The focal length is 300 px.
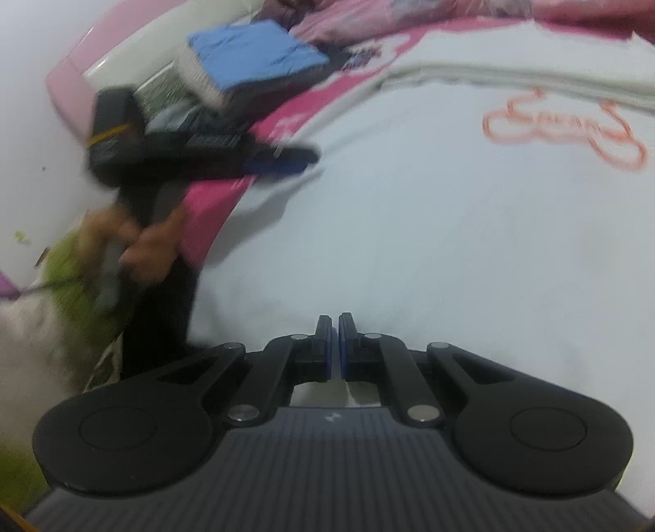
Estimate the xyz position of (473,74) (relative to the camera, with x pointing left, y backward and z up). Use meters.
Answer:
(-0.170, -0.295, 0.217)

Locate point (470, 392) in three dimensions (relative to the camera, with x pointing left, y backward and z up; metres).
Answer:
(-0.032, -0.060, -0.032)

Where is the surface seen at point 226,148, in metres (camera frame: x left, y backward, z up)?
(0.077, -0.205, 0.077)

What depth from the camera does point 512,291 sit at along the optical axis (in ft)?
0.453

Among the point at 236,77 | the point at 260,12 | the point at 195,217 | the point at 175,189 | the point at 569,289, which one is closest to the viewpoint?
the point at 569,289

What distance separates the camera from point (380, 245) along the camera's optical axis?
0.659 feet

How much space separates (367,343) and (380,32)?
0.712 m

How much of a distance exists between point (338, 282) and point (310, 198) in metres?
0.104

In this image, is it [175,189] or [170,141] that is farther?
[175,189]

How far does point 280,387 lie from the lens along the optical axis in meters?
0.072

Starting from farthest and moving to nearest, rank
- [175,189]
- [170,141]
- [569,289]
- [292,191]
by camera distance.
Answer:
1. [292,191]
2. [175,189]
3. [170,141]
4. [569,289]

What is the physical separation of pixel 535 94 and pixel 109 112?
0.382 m

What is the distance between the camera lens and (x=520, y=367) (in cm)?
11.4

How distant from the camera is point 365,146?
11.33 inches

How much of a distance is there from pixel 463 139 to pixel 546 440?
24.4 centimetres

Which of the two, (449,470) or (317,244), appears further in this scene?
(317,244)

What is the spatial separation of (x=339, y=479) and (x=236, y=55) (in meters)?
0.666

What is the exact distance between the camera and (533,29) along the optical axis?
316mm

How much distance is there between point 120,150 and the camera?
0.552 ft

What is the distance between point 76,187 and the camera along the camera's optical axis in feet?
2.551

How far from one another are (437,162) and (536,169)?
0.080 m

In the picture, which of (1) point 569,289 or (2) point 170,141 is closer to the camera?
(1) point 569,289

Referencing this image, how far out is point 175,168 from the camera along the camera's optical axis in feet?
0.660
